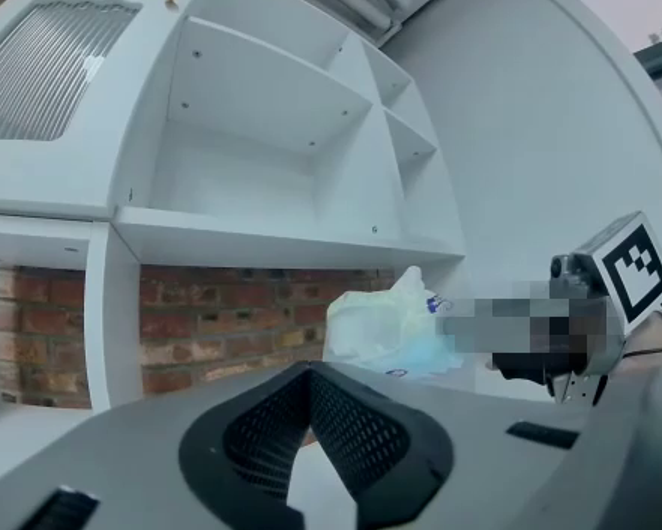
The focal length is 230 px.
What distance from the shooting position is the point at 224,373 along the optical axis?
442mm

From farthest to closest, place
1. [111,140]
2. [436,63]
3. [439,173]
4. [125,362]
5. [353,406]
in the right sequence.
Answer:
[436,63]
[439,173]
[125,362]
[111,140]
[353,406]

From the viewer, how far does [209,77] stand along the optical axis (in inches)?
11.27

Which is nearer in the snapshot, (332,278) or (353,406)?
(353,406)

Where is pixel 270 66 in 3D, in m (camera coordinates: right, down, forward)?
(-0.096, -0.335, 0.294)

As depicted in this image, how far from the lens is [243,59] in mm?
269

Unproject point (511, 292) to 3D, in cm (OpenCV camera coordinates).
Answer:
(61.0, 9.9, 67.0)

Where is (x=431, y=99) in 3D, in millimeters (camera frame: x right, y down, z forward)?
(480, -751, 857)

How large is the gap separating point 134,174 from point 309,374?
267mm

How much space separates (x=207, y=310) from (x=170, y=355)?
121 mm

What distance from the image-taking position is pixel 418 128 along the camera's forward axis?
0.63 meters

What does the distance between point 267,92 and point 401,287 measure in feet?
1.36

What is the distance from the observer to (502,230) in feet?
2.28

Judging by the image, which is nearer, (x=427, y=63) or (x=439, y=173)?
(x=439, y=173)

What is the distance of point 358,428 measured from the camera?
72mm

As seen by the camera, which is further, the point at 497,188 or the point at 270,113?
the point at 497,188

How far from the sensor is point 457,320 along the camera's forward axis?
18.2 cm

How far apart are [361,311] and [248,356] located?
411mm

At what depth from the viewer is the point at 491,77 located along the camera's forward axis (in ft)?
2.13

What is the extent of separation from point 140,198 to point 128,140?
126 mm

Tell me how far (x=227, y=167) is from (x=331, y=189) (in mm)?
245

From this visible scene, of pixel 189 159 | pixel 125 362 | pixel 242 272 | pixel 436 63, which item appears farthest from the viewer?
pixel 436 63

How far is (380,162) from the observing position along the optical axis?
1.360ft
